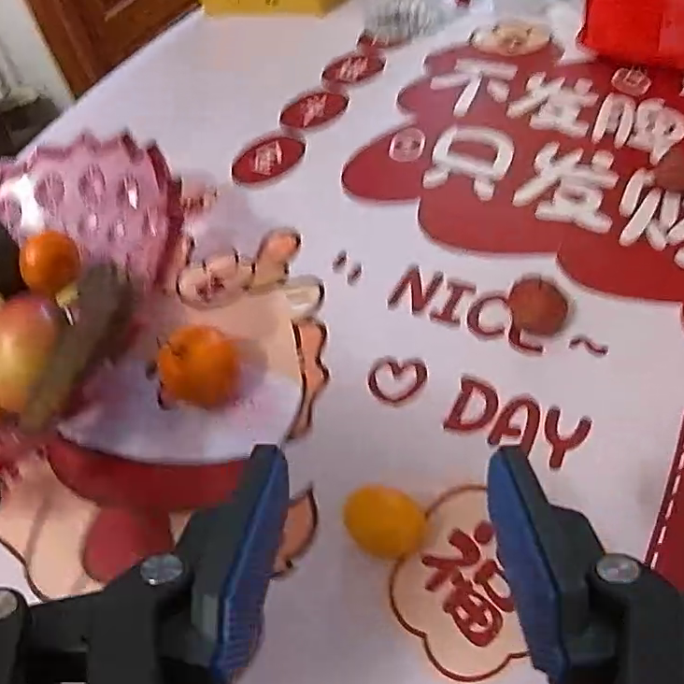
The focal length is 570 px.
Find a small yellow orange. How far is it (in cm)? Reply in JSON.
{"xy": [383, 520], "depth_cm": 23.4}
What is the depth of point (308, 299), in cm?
34.2
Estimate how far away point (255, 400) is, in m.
0.306
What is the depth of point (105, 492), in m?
0.281
